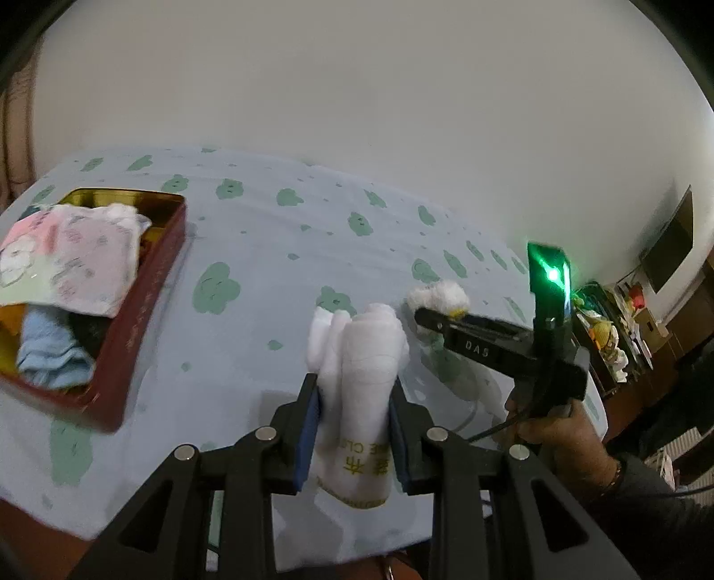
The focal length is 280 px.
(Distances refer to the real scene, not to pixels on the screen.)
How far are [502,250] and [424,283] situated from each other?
0.40m

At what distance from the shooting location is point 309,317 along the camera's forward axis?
251 mm

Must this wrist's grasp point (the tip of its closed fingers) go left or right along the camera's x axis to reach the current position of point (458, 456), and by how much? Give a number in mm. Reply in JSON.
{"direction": "right", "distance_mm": 30}

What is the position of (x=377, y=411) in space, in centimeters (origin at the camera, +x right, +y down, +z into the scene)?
(1.0, 3.9, 9.7)

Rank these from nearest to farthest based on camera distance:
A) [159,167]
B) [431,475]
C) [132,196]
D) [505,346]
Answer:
[431,475] → [505,346] → [132,196] → [159,167]

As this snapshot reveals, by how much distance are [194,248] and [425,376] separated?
27.0 cm

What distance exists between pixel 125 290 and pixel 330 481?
0.643ft

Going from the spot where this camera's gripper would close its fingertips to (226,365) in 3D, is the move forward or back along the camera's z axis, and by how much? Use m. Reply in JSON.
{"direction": "forward", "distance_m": 0.058}

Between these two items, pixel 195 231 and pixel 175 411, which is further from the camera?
pixel 195 231

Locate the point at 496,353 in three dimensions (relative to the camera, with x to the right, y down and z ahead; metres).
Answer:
(0.108, 0.035, 0.181)

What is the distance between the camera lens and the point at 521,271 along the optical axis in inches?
22.88

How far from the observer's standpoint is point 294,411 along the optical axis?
88 mm

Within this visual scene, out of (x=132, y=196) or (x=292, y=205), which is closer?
(x=132, y=196)

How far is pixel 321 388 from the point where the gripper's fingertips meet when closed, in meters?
0.02

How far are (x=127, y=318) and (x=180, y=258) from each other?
0.389 feet

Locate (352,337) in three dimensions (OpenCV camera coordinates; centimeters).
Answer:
(0.0, 1.3, 11.1)

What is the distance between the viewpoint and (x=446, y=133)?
17.39 inches

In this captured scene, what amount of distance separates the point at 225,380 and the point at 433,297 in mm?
202

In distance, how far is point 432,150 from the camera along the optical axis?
0.47m

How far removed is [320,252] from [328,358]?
228mm

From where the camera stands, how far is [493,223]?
0.61m

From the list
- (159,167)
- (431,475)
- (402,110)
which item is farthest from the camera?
(402,110)

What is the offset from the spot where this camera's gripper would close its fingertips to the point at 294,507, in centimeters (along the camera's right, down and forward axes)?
(-3.5, 9.1, 0.5)

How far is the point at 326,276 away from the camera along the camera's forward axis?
29.9 centimetres

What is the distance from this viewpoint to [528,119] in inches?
15.35

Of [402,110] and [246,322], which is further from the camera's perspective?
[402,110]

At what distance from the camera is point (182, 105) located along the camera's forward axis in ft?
1.12
